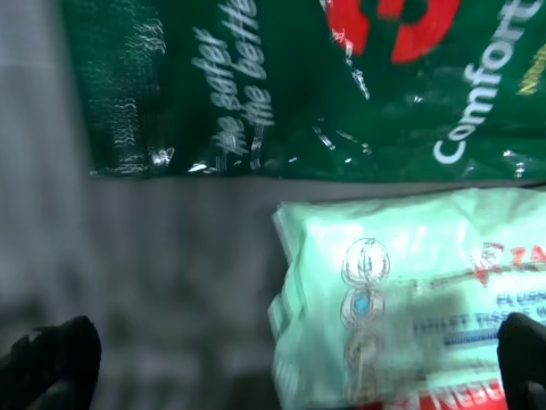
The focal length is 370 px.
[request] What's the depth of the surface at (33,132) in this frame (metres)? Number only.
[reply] 0.109
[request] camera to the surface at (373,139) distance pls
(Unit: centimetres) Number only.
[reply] 10.6
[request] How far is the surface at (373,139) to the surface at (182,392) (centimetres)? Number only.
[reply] 11.9
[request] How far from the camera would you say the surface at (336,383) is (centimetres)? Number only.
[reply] 11.9
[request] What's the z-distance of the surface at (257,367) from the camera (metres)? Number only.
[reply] 0.145
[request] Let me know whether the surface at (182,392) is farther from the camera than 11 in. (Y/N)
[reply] N.
